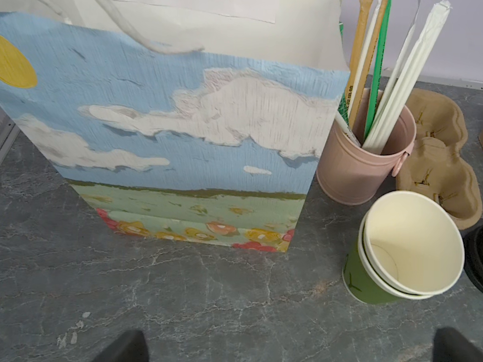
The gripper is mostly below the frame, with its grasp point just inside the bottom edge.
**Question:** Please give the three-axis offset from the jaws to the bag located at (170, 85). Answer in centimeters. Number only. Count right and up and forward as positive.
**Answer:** [-5.9, 5.4, 10.7]

